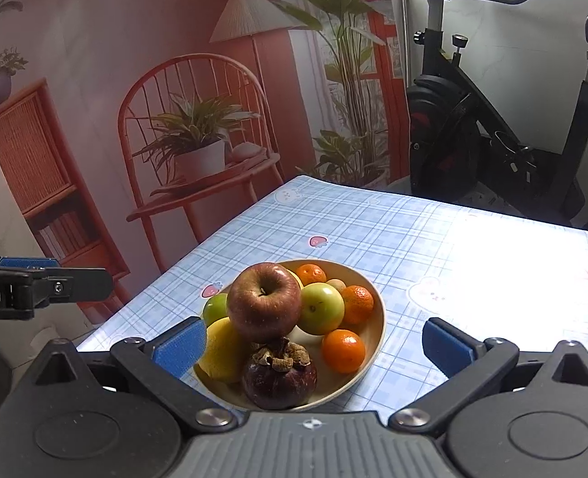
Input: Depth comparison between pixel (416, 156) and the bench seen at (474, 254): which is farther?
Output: Looks like pixel (416, 156).
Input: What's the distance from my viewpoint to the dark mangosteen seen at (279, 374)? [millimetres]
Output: Around 236 mm.
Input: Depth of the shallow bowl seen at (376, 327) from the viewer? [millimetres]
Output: 295 mm from the camera.
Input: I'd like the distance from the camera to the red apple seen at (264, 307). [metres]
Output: 0.249 m or so.
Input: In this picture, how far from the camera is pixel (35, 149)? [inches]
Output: The camera is 25.0 in from pixel (35, 149).
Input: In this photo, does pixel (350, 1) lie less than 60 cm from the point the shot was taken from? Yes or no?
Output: no
